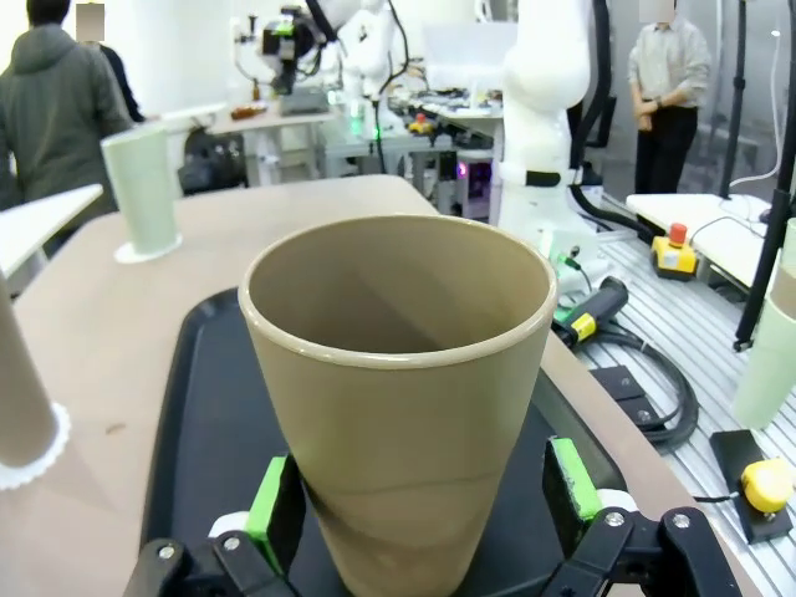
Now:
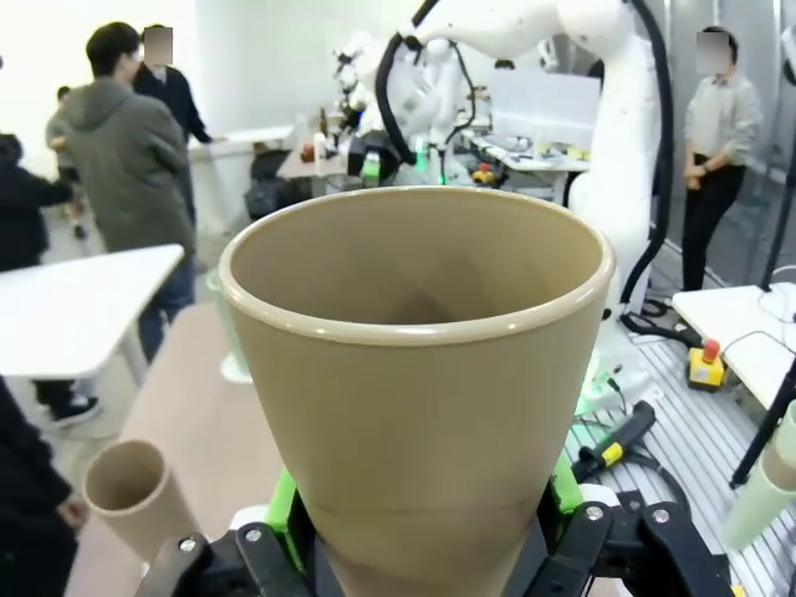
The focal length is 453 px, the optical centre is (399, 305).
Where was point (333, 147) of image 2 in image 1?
[265, 105]
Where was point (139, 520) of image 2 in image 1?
out of view
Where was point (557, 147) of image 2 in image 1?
[495, 96]
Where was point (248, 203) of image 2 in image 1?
[180, 178]
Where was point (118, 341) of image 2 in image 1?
[21, 261]
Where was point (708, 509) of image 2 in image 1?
[711, 386]
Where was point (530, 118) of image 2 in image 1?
[466, 69]
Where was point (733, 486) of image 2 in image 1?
[736, 352]
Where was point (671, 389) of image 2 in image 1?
[638, 278]
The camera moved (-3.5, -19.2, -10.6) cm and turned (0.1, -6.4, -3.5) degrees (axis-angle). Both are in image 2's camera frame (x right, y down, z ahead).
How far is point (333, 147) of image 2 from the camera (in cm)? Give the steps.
Same point in image 1: (265, 105)
Lens distortion: too large to triangulate
Estimated depth ≈ 205.9 cm
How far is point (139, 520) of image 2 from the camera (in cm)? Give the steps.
Same point in image 1: out of view, so can't triangulate
Estimated depth ≈ 28.8 cm
